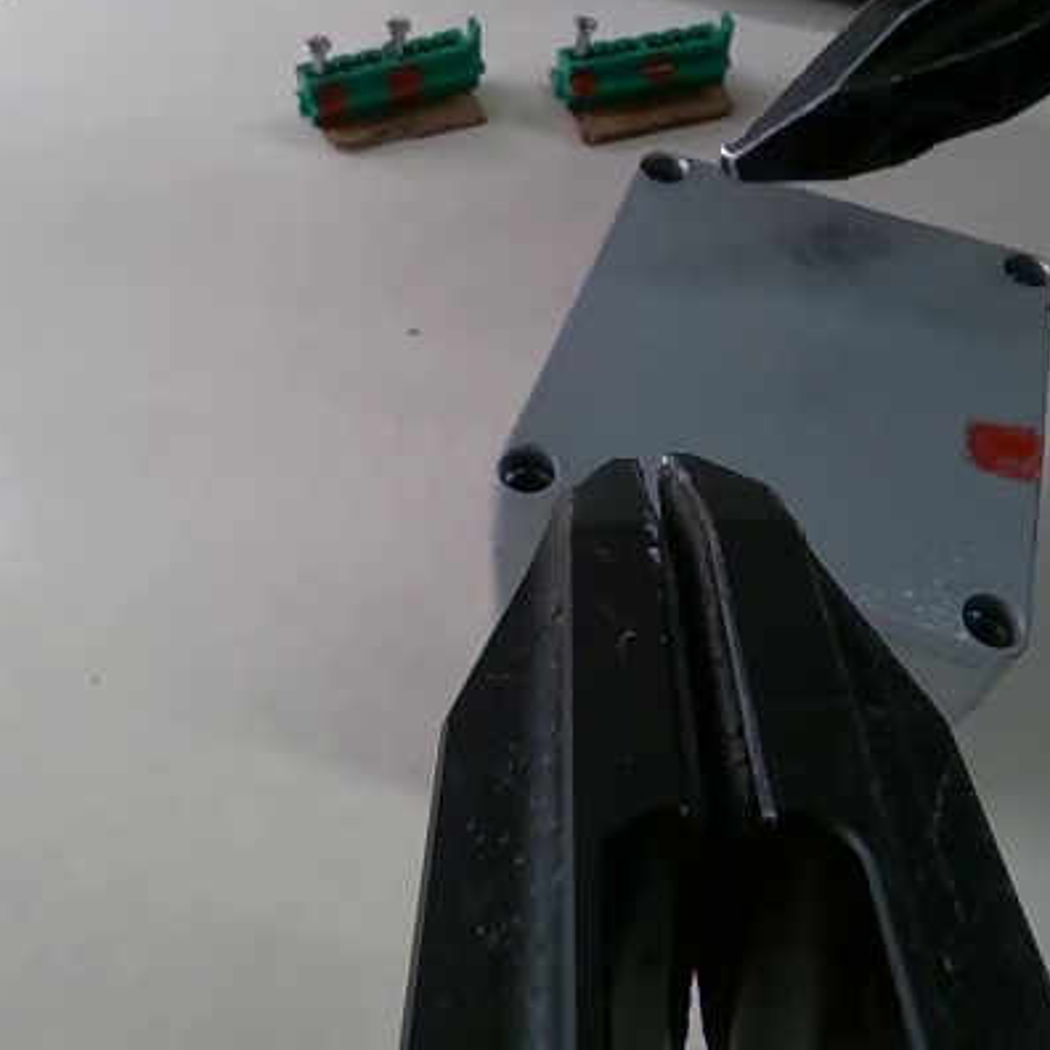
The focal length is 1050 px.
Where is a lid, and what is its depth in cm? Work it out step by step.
Pixel: (804, 401)
Opposite edges: (542, 373), (1041, 488)
Apparent size = √((1041 - 542)² + (488 - 373)²) = 512 px
Real size ≈ 7.3 cm
Depth = focal length · real size / apparent size = 1050 · 7.3 / 512 = 15.0 cm
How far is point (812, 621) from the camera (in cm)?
6.8
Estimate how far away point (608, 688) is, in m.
0.06
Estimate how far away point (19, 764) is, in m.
0.17
